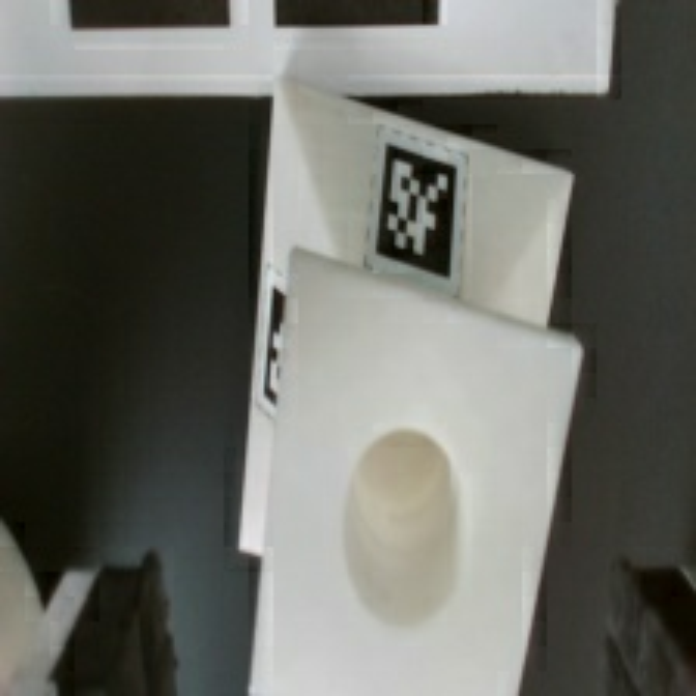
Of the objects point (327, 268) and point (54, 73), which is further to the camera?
point (54, 73)

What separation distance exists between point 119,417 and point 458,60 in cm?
12.8

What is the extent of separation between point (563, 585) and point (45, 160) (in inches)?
7.44

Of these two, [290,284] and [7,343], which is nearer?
[290,284]

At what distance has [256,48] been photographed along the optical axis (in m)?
0.147

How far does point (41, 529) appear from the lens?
175mm

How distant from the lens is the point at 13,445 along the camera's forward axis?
170 millimetres

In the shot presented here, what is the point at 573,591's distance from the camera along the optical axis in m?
0.172

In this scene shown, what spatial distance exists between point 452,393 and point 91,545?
14.2 cm

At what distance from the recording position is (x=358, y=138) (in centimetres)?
13.7

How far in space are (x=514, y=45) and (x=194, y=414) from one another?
0.397 ft

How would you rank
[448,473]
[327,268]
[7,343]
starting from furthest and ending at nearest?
[7,343], [448,473], [327,268]

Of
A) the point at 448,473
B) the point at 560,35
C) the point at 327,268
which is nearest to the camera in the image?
the point at 327,268

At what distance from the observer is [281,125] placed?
13.8 cm

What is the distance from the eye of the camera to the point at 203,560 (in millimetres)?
175

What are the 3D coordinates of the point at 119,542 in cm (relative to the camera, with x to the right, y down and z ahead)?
(-8.3, 4.0, 17.5)

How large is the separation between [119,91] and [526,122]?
12.3cm

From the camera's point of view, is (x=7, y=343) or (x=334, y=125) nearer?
(x=334, y=125)

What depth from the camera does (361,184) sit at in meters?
0.135

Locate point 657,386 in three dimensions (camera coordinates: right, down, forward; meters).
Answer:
(0.099, 0.008, 0.160)

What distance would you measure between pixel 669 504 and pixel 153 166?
18.0 centimetres

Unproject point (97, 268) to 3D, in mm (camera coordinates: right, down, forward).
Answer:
(-82, -13, 159)

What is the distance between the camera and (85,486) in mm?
172
